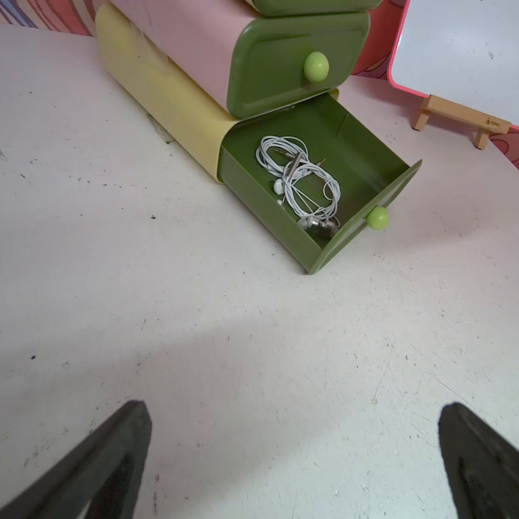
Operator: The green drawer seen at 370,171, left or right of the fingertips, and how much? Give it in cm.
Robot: 9.5 cm right
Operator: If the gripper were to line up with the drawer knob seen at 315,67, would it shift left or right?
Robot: Right
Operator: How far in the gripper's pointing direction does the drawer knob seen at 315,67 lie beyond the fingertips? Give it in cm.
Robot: 24.1 cm
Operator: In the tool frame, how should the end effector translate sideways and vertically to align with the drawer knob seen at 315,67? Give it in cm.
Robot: 1.3 cm right, 11.1 cm up
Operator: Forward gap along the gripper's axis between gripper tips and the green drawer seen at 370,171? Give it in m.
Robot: 0.342 m
